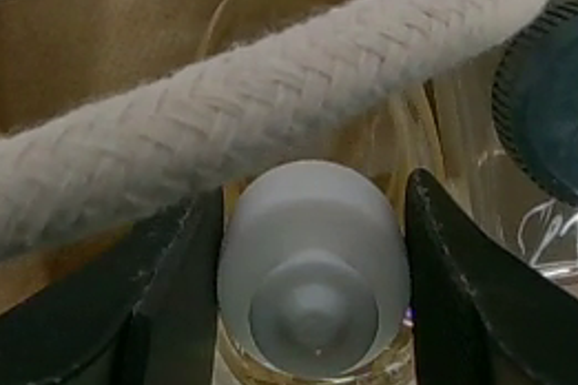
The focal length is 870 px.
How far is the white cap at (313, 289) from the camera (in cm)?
12.9
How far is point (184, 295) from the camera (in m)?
0.093
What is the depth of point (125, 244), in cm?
10.7
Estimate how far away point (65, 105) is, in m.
0.321
